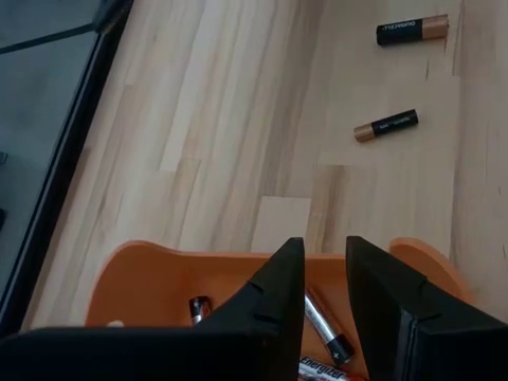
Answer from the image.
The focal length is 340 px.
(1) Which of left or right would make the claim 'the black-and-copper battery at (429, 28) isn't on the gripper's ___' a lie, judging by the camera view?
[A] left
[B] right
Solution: B
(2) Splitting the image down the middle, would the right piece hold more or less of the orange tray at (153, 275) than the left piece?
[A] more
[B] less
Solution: B
